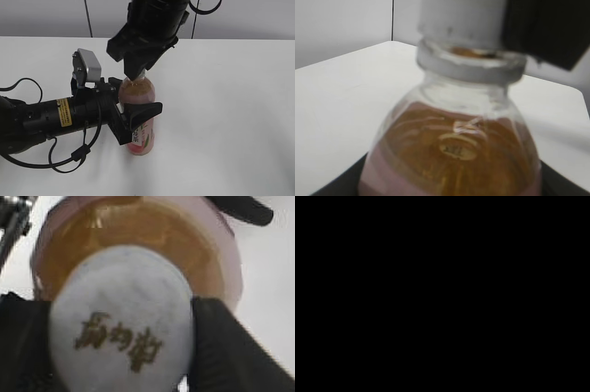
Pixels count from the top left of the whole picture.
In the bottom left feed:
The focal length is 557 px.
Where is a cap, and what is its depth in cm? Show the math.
Position in the image: (121, 326)
Edge pixels: (48, 326), (192, 326)
Span in the image = 192 − 48 = 144 px
True span ≈ 2.8 cm
Depth = focal length × true span / span in the image = 557 × 2.8 / 144 = 10.8 cm
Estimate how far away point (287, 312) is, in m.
0.32
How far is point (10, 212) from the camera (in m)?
0.17
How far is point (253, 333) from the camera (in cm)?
32.6
